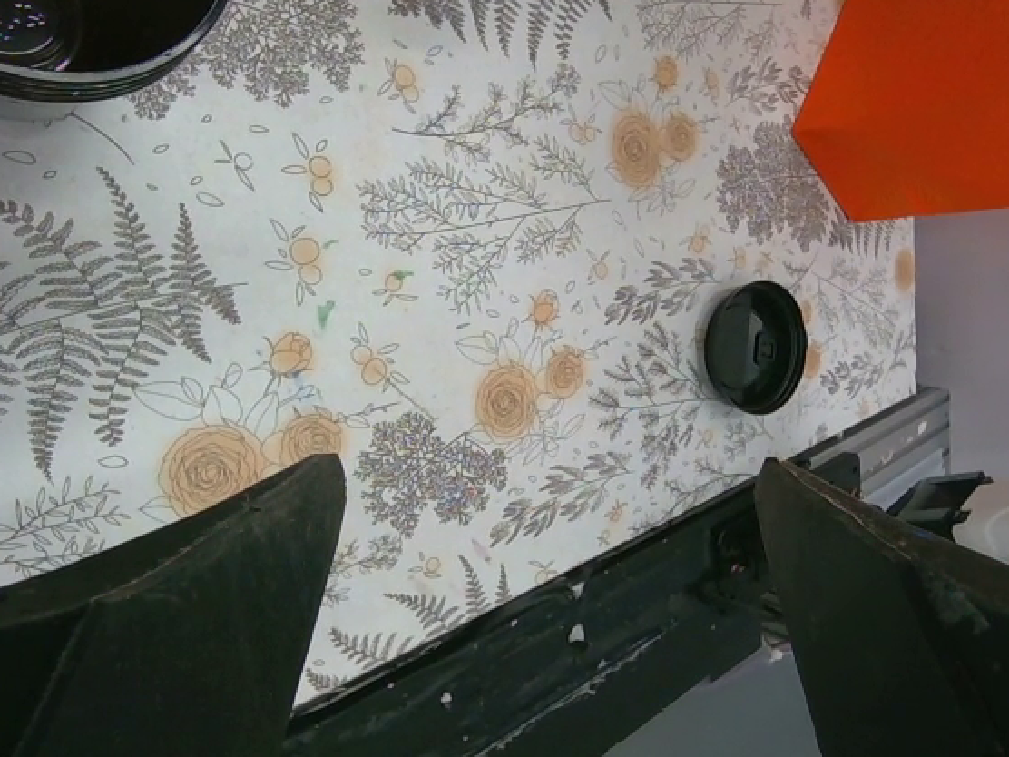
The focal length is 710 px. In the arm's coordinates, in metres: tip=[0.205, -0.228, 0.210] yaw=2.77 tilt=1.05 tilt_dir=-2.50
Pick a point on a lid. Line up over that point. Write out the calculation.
Lid: pixel (755, 338)
Spot straight below the gripper: (239, 415)
Gap right in the image ≈ 0.344 m
Gap up in the image ≈ 0.038 m
Image right, in the arm's axes = (cos(yaw), sin(yaw)) = (cos(2.77), sin(2.77)) = (-0.932, 0.363)
Image up, in the arm's axes = (-sin(yaw), cos(yaw)) = (-0.363, -0.932)
Move = gap right × image right + gap up × image up = 0.344 × (-0.932, 0.363) + 0.038 × (-0.363, -0.932) = (-0.334, 0.089) m
Goal = tip + move = (0.205, -0.228) + (-0.334, 0.089) = (-0.129, -0.139) m
Distance to move = √((-0.334)² + 0.089²) = 0.346 m
Lined up before moving (within 0.02 m)? 0.346 ≥ 0.02, so no
